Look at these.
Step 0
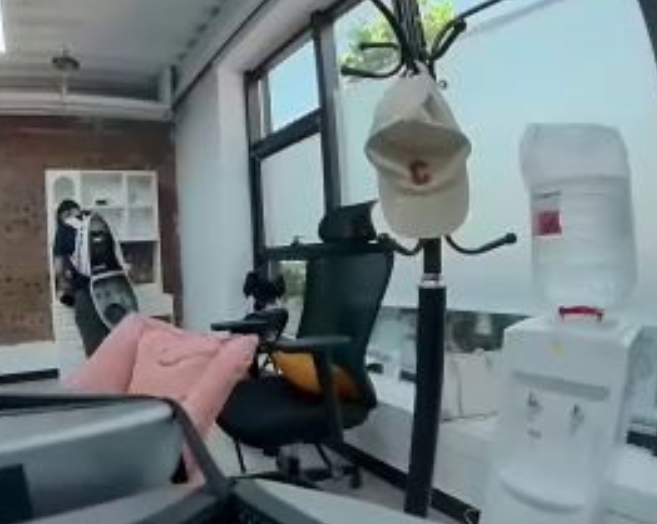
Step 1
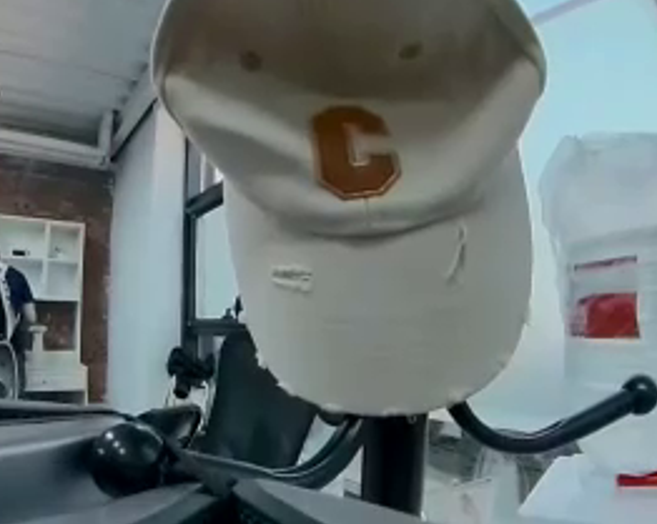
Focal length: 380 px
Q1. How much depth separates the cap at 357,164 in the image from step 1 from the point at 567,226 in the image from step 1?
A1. 0.38 m

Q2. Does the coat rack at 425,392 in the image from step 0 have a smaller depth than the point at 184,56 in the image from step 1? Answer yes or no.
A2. No

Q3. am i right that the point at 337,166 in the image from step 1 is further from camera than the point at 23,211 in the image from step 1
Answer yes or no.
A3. No

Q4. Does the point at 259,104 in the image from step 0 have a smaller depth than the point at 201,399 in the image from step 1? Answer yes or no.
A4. No

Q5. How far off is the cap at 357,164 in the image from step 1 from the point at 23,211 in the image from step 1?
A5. 3.39 m

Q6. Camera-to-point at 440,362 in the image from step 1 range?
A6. 0.15 m

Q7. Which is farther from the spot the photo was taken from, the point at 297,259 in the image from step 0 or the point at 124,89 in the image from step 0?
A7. The point at 124,89 in the image from step 0

